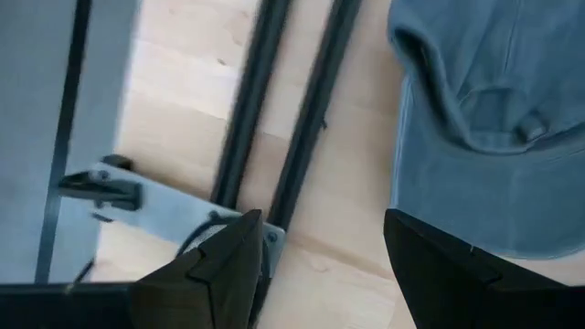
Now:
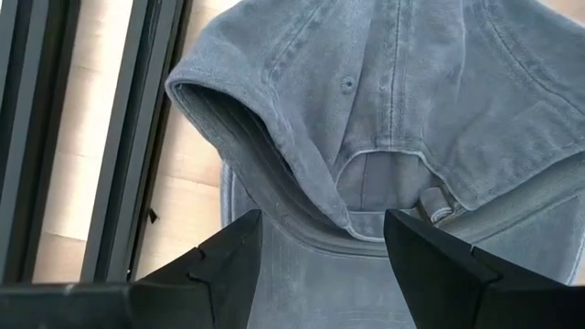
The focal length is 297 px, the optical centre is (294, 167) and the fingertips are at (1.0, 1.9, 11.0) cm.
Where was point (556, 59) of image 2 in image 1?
out of view
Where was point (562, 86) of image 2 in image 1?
out of view
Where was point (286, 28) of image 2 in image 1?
out of view
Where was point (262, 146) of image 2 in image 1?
[423, 69]
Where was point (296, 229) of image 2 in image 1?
[433, 134]
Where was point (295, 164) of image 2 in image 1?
[442, 85]
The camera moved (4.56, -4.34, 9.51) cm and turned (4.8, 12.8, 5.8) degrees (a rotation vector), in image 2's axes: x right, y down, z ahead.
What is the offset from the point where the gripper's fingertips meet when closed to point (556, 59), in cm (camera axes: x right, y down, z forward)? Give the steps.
In image 1: out of view, so can't triangulate
Depth by eye ≈ 13.9 cm
Right of the camera = (x - centre x) × depth / focal length = (556 - 294) × 13.9 / 297 = 12.3 cm
Down from the camera = (y - centre y) × depth / focal length = (59 - 167) × 13.9 / 297 = -5.1 cm
Offset = (right, down, depth) - fingertips = (12.3, -5.1, 13.9) - (1.0, 1.9, 11.0) = (11.3, -7.0, 2.9) cm
Is that point where the fingertips would close? no
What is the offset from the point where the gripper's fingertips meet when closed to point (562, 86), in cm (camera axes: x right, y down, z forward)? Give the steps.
In image 1: out of view, so can't triangulate
Depth by eye ≈ 13.5 cm
Right of the camera = (x - centre x) × depth / focal length = (562 - 294) × 13.5 / 297 = 12.2 cm
Down from the camera = (y - centre y) × depth / focal length = (86 - 167) × 13.5 / 297 = -3.7 cm
Offset = (right, down, depth) - fingertips = (12.2, -3.7, 13.5) - (1.0, 1.9, 11.0) = (11.2, -5.6, 2.5) cm
Is that point where the fingertips would close? no
